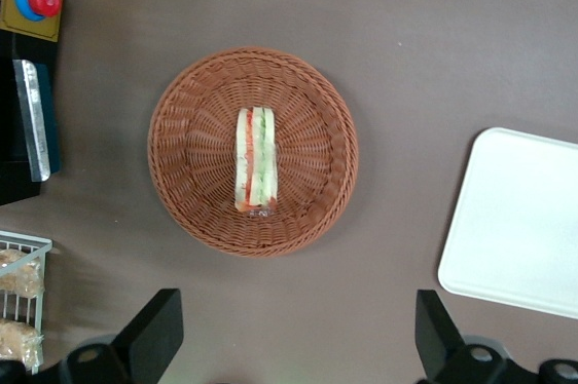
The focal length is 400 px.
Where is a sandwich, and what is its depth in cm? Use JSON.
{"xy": [256, 158], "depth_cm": 51.2}
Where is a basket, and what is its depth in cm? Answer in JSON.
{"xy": [189, 178], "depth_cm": 59.7}
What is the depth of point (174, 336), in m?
0.14
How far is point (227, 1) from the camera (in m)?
0.57
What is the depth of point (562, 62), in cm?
57.1
